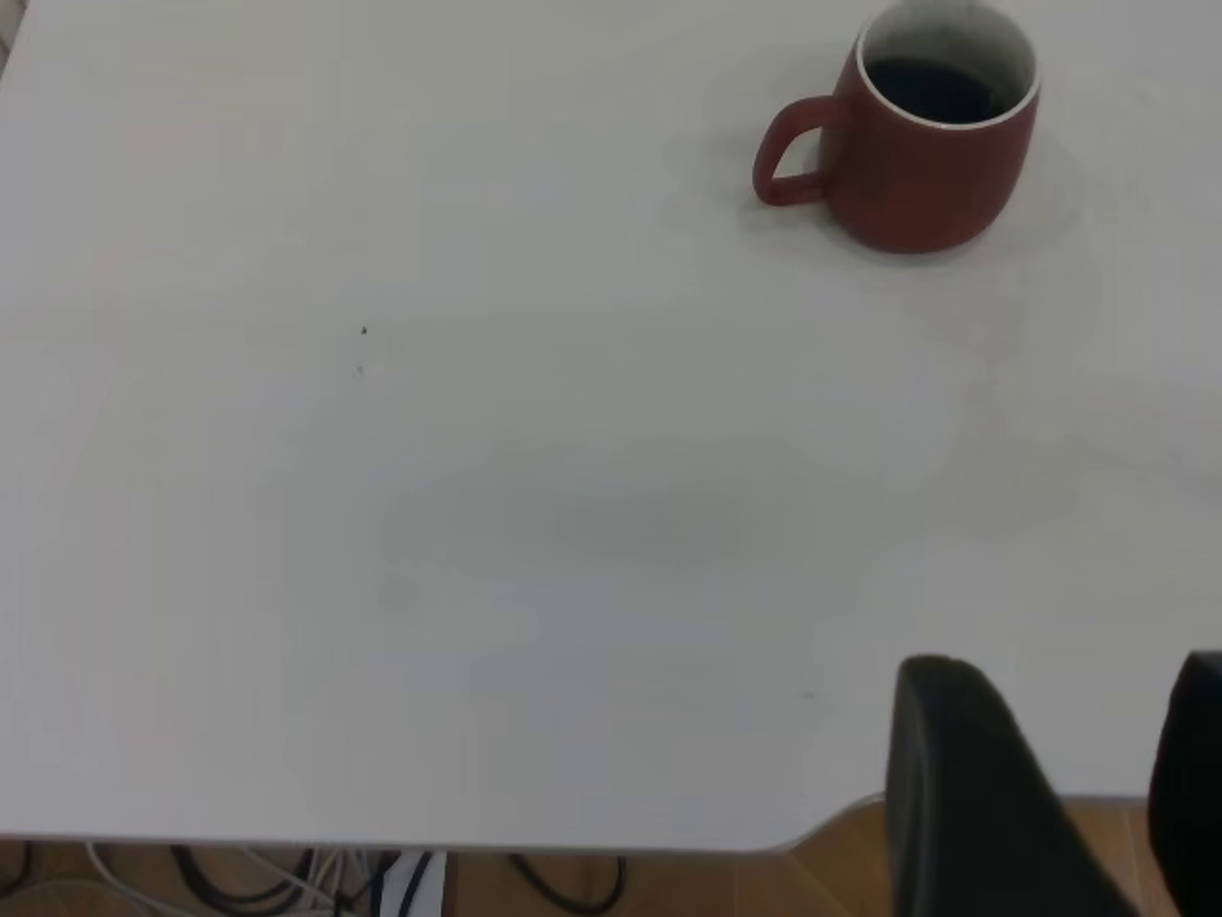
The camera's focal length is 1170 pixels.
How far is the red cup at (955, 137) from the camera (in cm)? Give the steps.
Physical size ≈ 8.8 cm
Edges: (835, 88), (1021, 164)
Size in the image = sqrt((1021 - 835)^2 + (164 - 88)^2) = 201 px
Depth = focal length * physical size / size in the image = 1170 * 8.8 / 201 = 51.2 cm
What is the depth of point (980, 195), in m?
0.52
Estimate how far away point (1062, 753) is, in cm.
45.6
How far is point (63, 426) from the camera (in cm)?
52.4
